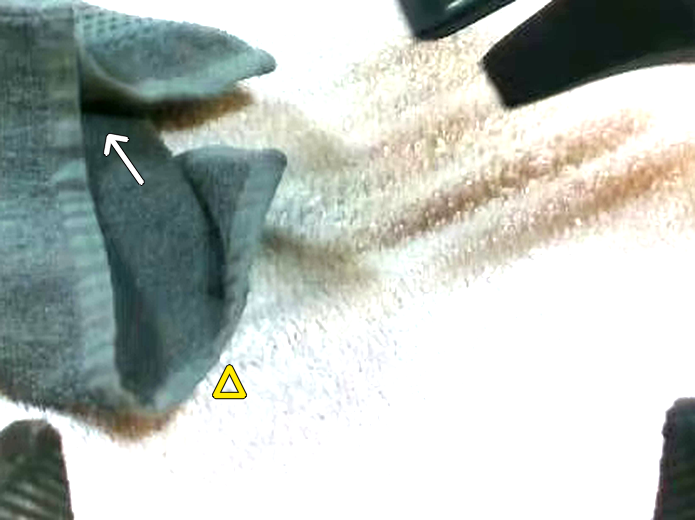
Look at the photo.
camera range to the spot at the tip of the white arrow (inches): 16
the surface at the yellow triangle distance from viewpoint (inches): 14
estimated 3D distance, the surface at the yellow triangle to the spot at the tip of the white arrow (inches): 4
